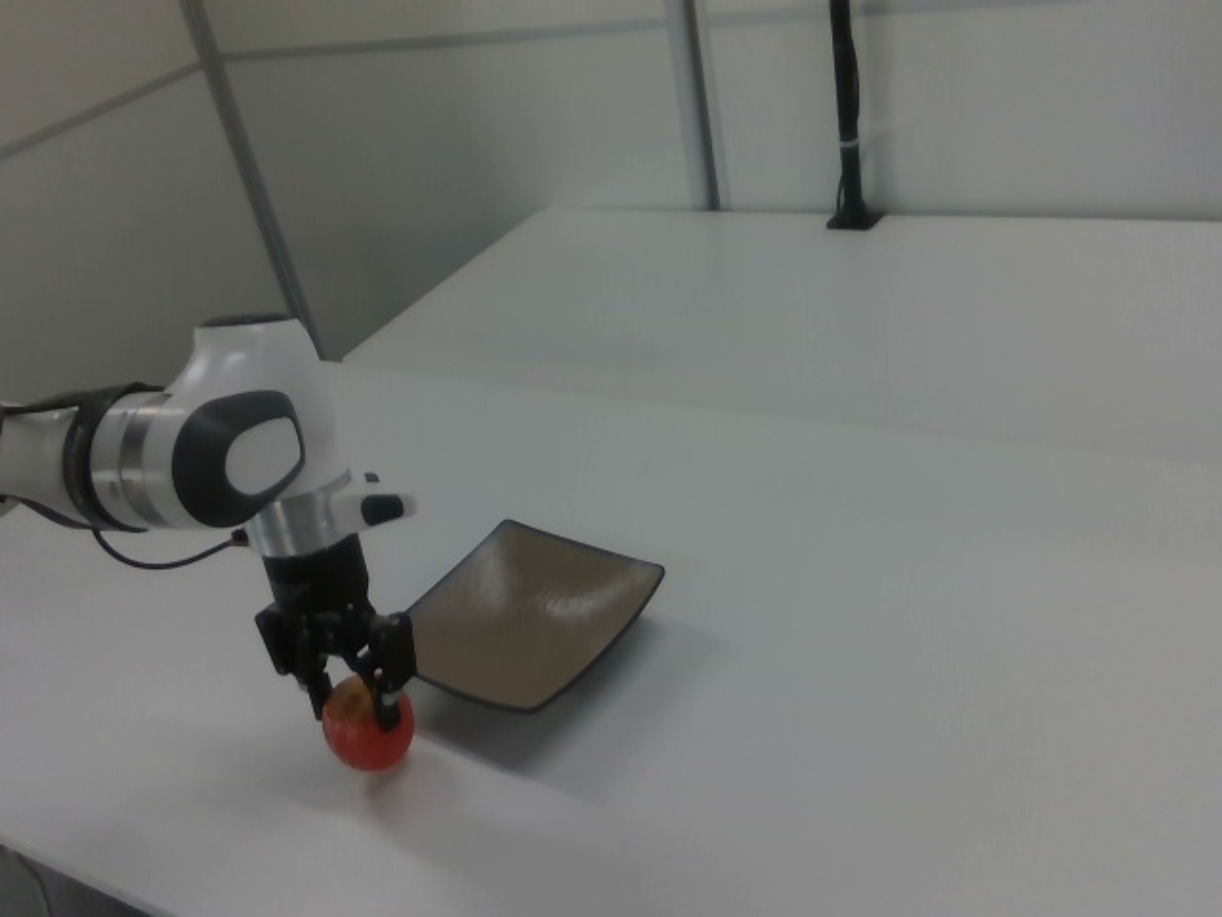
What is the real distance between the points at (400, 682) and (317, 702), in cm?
10.3
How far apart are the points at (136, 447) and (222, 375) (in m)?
0.075
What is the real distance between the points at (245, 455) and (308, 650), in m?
0.232
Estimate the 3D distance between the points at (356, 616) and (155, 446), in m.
0.228
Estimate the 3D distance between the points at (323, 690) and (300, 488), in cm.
21.7
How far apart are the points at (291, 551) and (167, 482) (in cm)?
13.8
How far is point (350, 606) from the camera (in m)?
0.912
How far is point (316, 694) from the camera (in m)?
0.976
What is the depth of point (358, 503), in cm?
88.4
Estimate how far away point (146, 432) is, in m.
0.761
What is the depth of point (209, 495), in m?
0.760
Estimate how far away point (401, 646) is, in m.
0.918
